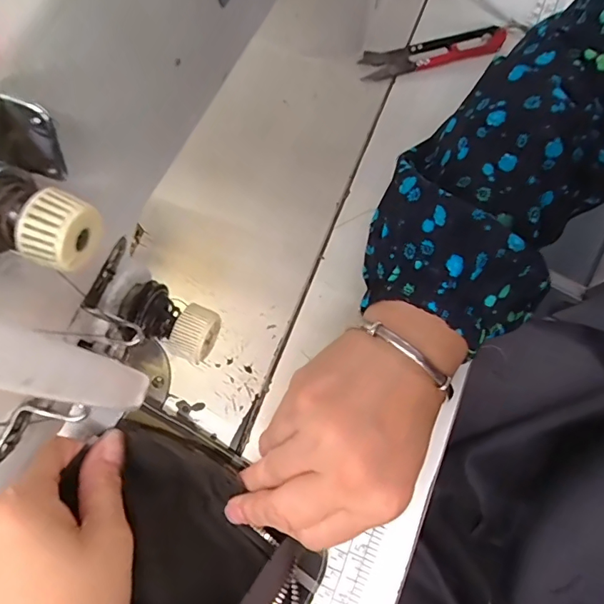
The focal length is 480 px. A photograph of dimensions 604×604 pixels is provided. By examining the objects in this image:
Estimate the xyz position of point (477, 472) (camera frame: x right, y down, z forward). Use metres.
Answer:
(0.164, 0.159, 0.445)

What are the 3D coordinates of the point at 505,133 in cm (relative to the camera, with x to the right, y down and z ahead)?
(11.0, -9.1, 25.8)

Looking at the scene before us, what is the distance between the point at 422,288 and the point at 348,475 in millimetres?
97

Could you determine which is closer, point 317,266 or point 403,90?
point 317,266

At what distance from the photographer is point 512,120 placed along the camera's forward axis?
25.5 cm

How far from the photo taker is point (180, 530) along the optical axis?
0.860ft

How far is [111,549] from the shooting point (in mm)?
223

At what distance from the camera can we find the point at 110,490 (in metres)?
0.25

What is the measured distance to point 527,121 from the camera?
25.1cm

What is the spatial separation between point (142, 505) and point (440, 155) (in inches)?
10.51

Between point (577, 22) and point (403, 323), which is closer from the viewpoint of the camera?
point (403, 323)

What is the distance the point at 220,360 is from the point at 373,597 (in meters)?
0.16

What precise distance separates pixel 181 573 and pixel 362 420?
134 millimetres

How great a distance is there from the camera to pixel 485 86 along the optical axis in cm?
27.9

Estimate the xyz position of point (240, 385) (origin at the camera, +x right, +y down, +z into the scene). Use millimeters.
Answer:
(-38, 51, 293)

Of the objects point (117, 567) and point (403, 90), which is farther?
point (403, 90)

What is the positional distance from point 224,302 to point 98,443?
0.356ft

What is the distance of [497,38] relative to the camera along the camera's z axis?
34.3 centimetres

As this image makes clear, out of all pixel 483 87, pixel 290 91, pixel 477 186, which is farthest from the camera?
pixel 290 91

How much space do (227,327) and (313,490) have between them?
4.78 inches

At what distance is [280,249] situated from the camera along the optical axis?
314 millimetres

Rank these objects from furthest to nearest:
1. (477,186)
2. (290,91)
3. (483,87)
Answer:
1. (290,91)
2. (483,87)
3. (477,186)

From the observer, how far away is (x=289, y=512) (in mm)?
224
